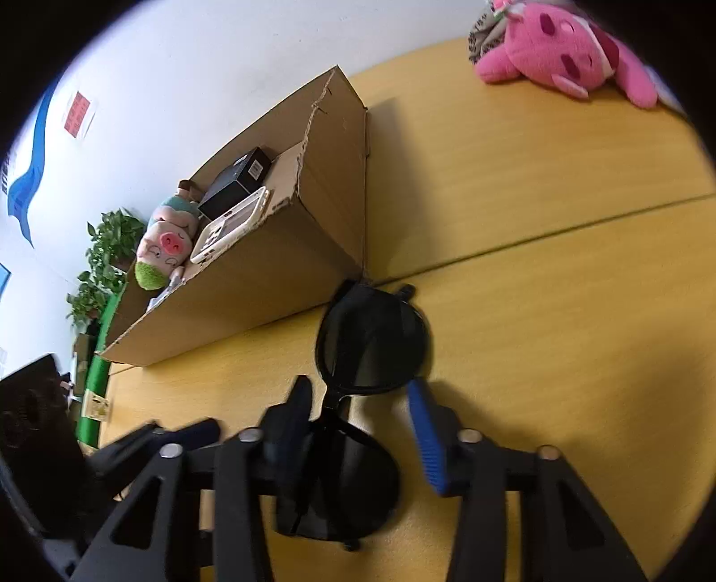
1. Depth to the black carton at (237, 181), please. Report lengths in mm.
Around 325 mm.
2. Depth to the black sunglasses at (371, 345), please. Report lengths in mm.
Around 134 mm.
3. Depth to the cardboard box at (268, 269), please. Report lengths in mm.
Around 139 mm.
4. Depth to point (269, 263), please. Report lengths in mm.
Around 135 mm.
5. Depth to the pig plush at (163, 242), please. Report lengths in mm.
Around 335 mm.
